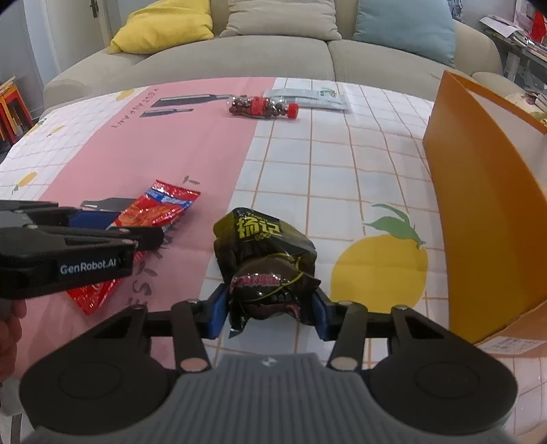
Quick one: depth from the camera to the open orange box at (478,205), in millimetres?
roughly 144 millimetres
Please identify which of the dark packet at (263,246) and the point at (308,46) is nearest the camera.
the dark packet at (263,246)
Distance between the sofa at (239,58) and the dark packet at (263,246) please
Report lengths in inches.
roughly 23.8 inches
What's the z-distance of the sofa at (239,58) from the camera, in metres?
roughly 0.536 metres
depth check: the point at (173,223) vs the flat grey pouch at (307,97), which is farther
the flat grey pouch at (307,97)
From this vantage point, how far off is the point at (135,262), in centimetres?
roughly 18.5 centimetres
